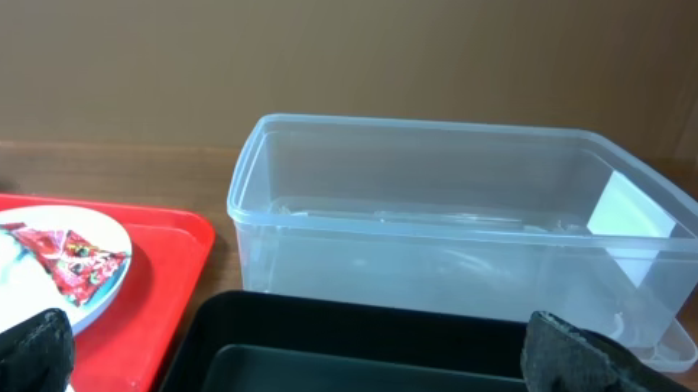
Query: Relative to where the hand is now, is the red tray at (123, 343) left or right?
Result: left
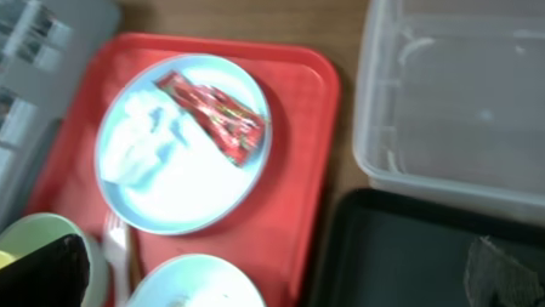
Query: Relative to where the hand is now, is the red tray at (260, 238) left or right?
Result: left
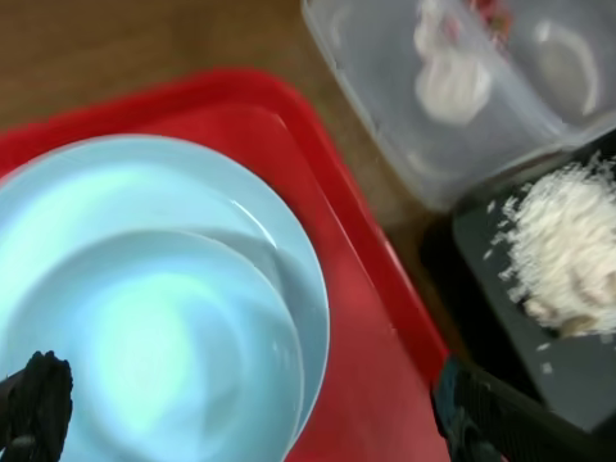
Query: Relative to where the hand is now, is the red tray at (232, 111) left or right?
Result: left
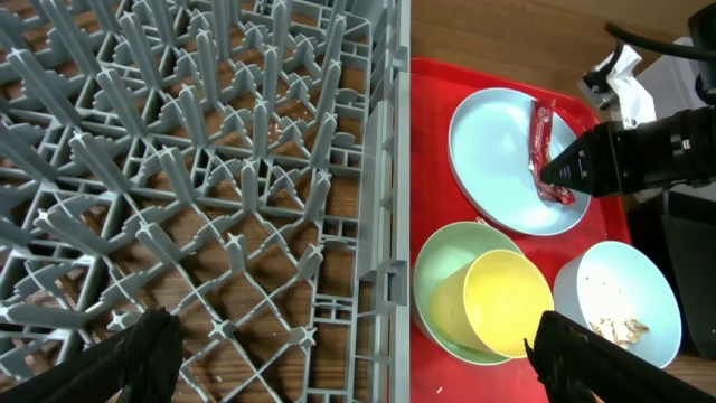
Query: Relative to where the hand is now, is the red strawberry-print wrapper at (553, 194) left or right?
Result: right
